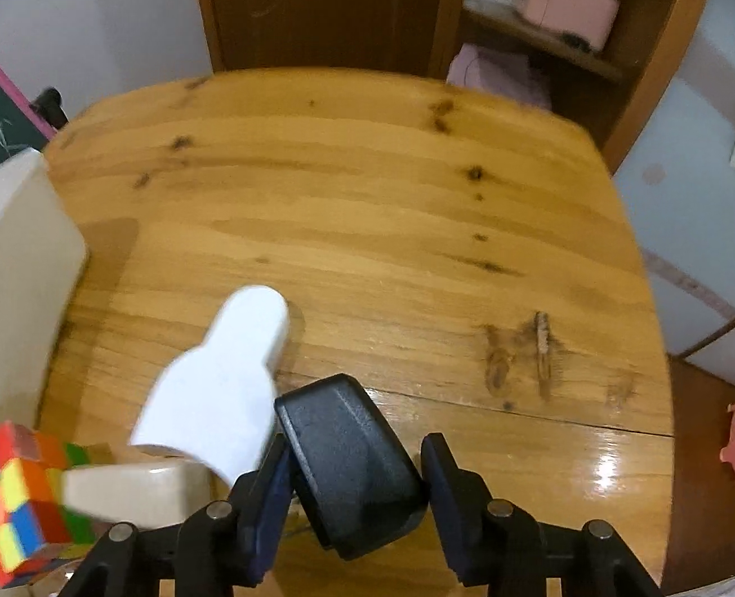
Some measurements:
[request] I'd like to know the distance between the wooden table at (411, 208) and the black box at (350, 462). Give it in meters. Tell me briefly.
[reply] ~0.150 meters
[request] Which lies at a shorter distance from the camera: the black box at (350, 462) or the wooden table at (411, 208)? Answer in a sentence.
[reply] That would be the black box.
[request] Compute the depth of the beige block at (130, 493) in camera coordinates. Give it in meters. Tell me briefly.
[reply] About 0.084 meters from the camera.
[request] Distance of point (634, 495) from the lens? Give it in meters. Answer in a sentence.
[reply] It's about 0.120 meters away.
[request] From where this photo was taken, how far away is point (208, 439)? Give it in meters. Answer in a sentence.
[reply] Its depth is about 0.108 meters.
